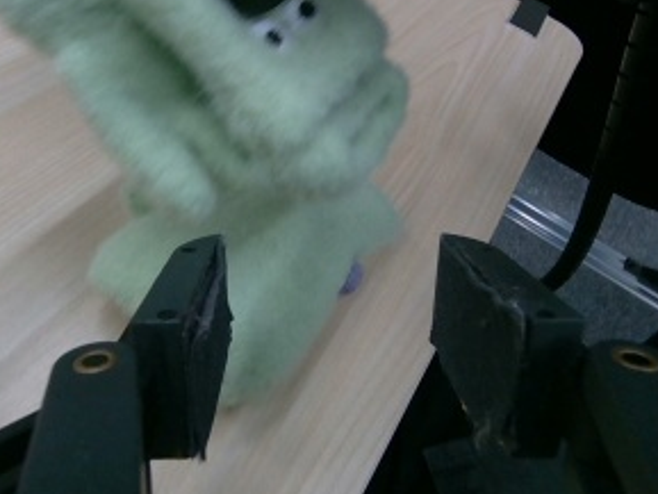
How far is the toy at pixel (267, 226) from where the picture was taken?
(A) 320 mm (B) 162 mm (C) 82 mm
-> B
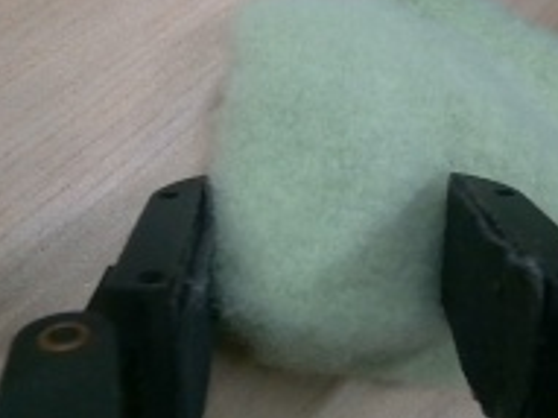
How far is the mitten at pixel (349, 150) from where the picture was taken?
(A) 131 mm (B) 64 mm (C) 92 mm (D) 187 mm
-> C
